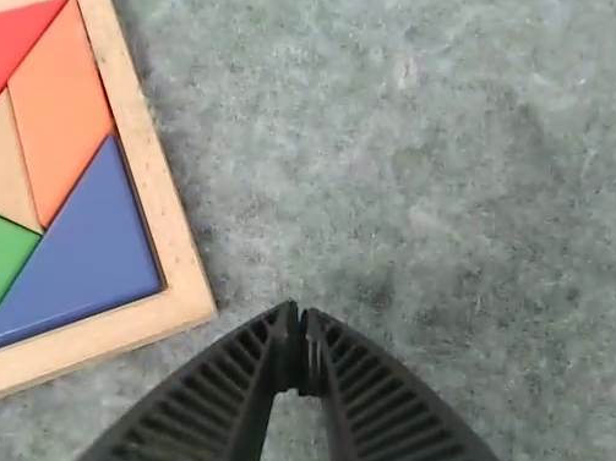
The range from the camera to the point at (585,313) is 164 mm.
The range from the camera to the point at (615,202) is 174 mm.
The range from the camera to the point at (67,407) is 150 mm.
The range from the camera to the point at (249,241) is 167 mm.
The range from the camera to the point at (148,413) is 91 mm.
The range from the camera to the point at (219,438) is 89 mm.
